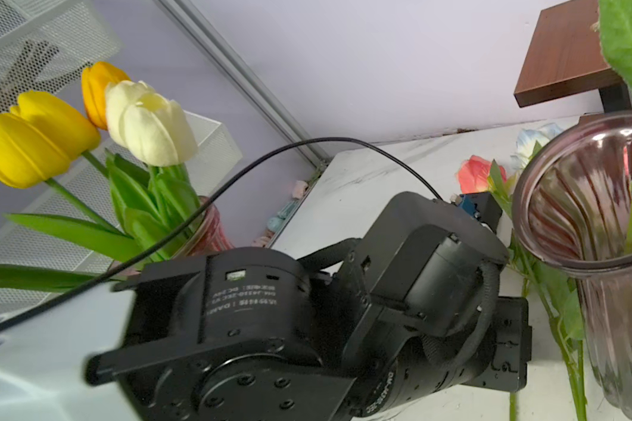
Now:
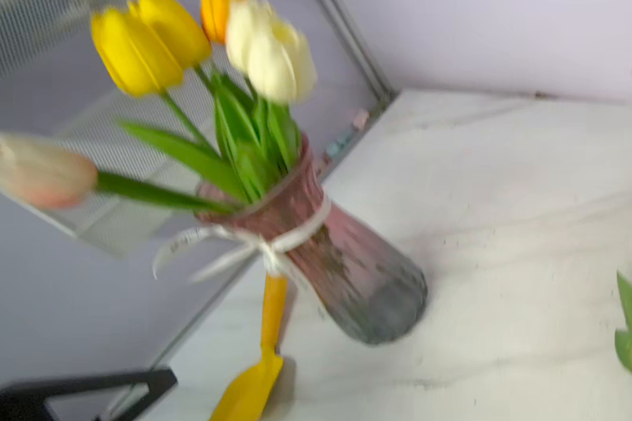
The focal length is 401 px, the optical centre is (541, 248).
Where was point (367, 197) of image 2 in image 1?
hidden
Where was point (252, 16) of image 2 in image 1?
[126, 94]
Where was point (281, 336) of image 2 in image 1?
hidden
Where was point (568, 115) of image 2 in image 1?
[487, 142]
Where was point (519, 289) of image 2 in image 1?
hidden
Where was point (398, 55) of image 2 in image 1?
[324, 123]
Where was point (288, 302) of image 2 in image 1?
hidden
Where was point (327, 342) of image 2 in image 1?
hidden
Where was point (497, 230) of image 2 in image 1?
hidden
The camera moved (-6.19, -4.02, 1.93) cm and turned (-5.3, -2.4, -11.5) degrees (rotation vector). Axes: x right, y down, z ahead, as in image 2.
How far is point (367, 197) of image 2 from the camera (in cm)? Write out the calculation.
Same point in image 1: hidden, so can't triangulate
Depth by eye ~ 62.6 cm
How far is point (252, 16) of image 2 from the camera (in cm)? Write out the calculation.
Same point in image 1: (126, 94)
Lens distortion: small, but non-square pixels can throw off triangulation
Depth by eye ~ 24.9 cm
